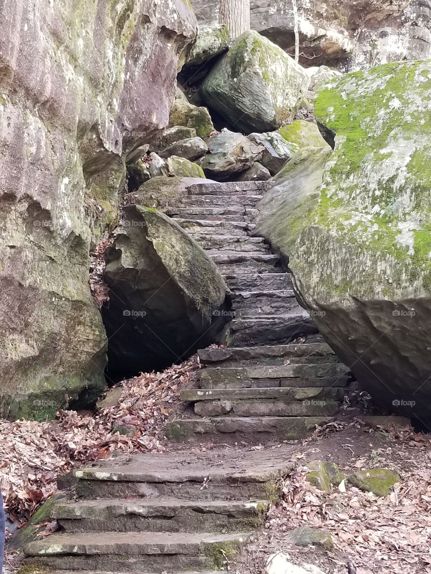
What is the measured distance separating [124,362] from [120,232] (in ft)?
6.79

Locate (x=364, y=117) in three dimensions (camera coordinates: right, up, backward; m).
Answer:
(1.44, 1.65, -5.79)

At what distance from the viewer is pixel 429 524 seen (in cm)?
411

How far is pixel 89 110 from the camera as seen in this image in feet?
25.5

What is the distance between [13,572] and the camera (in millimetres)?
4078

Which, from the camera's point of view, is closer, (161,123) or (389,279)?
(389,279)

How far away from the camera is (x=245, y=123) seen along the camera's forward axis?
16.7 metres

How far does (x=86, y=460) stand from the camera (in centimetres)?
594

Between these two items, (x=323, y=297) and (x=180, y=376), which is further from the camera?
(x=180, y=376)

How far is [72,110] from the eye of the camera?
7246 millimetres

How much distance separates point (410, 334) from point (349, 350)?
709mm

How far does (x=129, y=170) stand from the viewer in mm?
12703

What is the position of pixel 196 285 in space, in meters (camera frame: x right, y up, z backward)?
(-0.26, 0.02, -8.16)

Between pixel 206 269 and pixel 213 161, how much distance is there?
6042mm

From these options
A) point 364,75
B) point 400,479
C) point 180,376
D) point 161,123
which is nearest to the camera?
point 400,479

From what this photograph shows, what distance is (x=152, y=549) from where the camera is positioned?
3990 mm

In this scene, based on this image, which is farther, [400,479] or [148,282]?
[148,282]

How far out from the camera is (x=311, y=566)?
140 inches

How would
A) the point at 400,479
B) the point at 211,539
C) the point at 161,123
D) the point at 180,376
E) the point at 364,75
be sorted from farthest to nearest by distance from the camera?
1. the point at 161,123
2. the point at 180,376
3. the point at 364,75
4. the point at 400,479
5. the point at 211,539

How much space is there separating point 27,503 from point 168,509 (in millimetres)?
1495

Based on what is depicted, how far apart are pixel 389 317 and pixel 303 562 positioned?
7.04 ft

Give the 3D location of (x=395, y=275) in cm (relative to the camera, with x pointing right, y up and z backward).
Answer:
(145, 9, -481)

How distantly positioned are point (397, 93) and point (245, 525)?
411 centimetres
